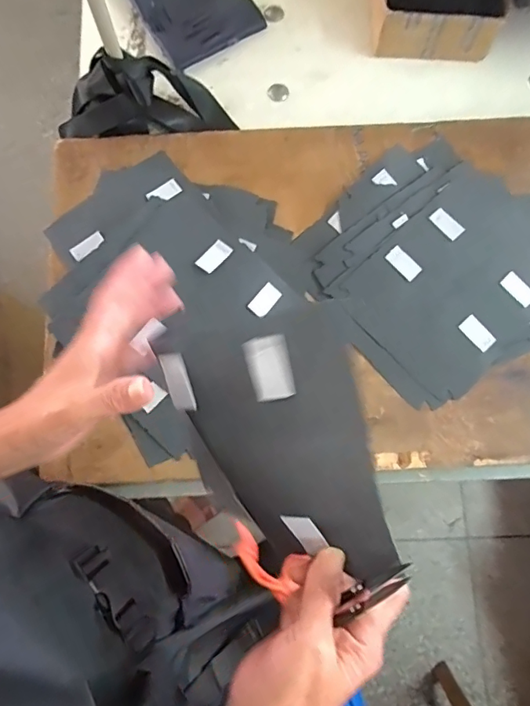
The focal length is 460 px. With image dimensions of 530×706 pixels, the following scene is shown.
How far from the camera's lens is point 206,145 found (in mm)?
541

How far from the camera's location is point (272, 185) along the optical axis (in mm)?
531

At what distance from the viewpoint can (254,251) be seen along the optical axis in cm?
49.8

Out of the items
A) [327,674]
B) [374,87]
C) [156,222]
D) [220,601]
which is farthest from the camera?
[374,87]

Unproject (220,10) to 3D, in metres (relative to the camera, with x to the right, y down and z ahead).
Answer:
(-0.055, -0.426, 0.578)

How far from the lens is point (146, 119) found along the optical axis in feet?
1.774

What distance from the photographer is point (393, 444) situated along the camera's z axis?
47.5cm

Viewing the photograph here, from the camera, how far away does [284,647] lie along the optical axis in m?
0.251

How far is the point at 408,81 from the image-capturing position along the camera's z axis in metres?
0.565

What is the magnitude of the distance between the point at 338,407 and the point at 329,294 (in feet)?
0.822

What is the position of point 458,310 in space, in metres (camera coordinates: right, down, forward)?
(0.204, -0.044, 0.489)

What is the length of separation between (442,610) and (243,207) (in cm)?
116.3

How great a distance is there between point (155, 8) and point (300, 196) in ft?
0.990

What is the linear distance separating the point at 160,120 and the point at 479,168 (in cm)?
37.3

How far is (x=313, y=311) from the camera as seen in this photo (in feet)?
1.624

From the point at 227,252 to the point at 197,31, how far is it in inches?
12.19

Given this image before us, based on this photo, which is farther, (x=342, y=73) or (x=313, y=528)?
(x=342, y=73)

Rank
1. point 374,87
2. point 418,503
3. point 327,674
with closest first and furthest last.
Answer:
point 327,674 < point 374,87 < point 418,503

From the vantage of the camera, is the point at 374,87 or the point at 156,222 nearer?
the point at 156,222

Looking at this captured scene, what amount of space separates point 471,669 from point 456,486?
17.62 inches

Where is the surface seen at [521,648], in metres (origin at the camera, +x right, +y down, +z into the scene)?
(0.673, 0.778, 1.223)

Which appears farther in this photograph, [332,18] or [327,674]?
[332,18]

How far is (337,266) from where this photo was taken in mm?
497
